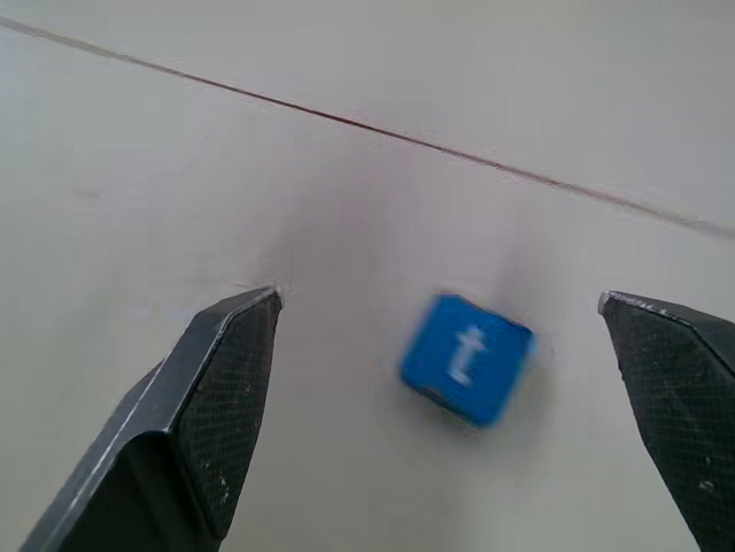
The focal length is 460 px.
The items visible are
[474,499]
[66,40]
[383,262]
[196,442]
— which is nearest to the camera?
[196,442]

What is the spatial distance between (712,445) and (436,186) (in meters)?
0.126

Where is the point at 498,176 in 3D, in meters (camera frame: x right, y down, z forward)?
(0.053, -0.038, 0.176)

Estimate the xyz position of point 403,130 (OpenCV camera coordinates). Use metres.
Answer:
(0.017, -0.060, 0.188)

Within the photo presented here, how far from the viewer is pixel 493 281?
0.150 m

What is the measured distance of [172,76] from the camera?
0.202 m

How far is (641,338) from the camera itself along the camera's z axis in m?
0.086

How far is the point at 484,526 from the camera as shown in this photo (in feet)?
0.354

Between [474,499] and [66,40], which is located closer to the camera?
[474,499]

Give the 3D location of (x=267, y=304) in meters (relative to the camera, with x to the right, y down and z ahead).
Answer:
(-0.019, 0.006, 0.091)

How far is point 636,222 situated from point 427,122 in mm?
89

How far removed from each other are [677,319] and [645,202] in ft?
0.367

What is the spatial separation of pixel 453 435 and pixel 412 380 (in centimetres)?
1.9

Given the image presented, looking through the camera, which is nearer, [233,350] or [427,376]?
[233,350]

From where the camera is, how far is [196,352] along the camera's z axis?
0.221 ft

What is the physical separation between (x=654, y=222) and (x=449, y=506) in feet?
0.414

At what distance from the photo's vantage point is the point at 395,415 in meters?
0.121

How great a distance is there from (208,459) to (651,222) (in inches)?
6.64

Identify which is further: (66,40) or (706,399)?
(66,40)

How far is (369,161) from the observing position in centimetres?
18.1

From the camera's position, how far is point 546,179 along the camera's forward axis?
175mm

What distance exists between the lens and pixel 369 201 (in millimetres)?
170

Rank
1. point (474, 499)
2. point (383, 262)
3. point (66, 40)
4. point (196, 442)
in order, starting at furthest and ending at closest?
point (66, 40) > point (383, 262) > point (474, 499) > point (196, 442)
